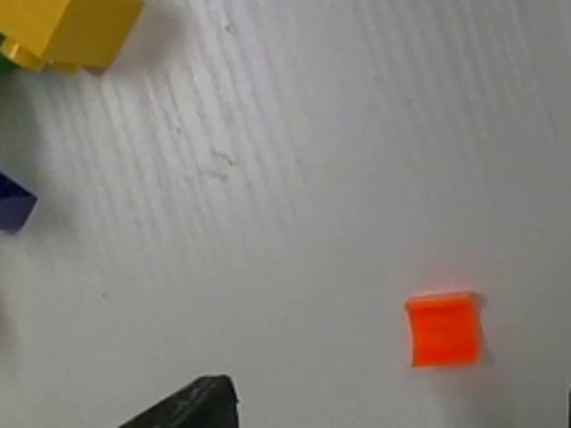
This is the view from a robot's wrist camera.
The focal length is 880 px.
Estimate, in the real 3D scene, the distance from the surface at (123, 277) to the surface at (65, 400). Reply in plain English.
Close to 3.8 centimetres.

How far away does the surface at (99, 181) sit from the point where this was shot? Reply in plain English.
The camera is 23.1 centimetres from the surface at (99, 181).

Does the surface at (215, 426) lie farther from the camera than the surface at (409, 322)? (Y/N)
N.

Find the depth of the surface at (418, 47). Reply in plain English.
It's roughly 20.5 centimetres from the lens.

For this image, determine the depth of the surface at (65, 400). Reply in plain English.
It's about 24.0 centimetres away.

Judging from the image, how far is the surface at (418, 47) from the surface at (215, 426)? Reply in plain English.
Best guess: 10.3 centimetres.

